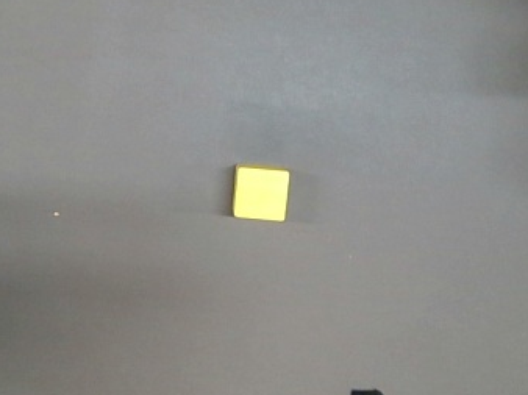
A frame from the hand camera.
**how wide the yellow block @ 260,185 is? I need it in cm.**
It's about 5.0 centimetres across.

